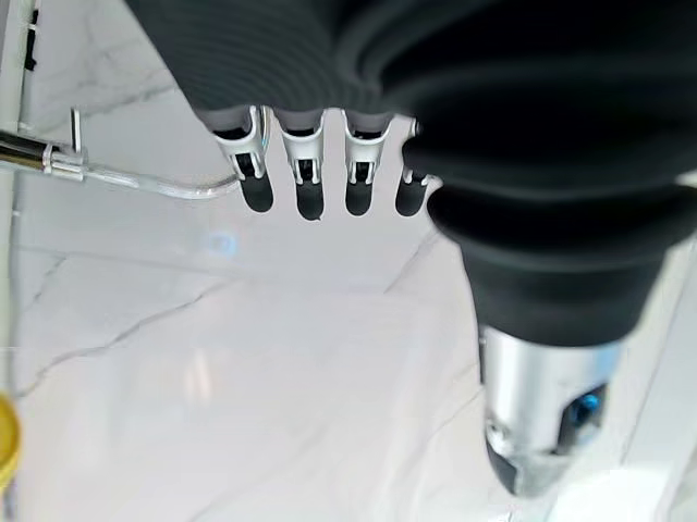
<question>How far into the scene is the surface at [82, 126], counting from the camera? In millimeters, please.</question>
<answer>475 millimeters</answer>
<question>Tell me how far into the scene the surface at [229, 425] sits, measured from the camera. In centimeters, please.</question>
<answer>68.7 centimeters</answer>
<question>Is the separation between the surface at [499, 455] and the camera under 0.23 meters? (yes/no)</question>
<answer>Yes</answer>
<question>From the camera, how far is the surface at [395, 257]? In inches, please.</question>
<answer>29.3 inches</answer>
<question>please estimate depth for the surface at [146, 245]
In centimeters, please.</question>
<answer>54.6 centimeters</answer>
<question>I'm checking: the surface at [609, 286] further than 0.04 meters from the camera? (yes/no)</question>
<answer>Yes</answer>
